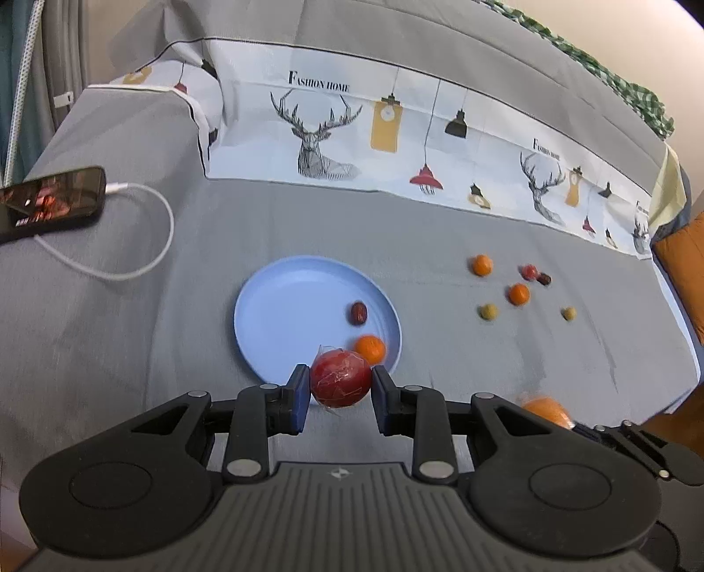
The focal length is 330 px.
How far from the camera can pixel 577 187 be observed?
75.0cm

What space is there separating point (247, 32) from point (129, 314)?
0.542m

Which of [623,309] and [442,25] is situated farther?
[623,309]

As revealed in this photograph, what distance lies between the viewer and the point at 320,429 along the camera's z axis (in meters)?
0.317

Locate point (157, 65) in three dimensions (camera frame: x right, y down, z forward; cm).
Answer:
(-35.5, -43.6, 43.5)

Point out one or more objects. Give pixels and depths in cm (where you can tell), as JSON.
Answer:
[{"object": "red fruit", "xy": [340, 383], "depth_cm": 12.9}, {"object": "dark red date", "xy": [359, 313], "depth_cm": 39.9}, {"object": "white printed band", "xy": [396, 132]}, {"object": "phone", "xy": [49, 203]}, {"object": "small orange fruit", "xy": [371, 348], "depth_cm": 36.5}, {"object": "grey sheet", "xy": [132, 352], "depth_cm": 25.3}]

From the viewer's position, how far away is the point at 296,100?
556 millimetres

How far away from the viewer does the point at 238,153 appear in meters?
0.552

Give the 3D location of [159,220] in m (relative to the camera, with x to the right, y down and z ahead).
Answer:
(-0.193, -0.076, 0.300)

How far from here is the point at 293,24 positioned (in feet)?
1.516

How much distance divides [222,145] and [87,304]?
449mm

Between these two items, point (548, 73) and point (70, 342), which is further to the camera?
point (548, 73)

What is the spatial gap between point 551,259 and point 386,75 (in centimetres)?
53.3

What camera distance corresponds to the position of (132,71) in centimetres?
45.4

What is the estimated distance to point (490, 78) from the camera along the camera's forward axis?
56.4cm

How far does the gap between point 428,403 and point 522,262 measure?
60.6cm

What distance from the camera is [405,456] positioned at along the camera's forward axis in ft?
1.037

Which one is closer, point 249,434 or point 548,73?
point 249,434
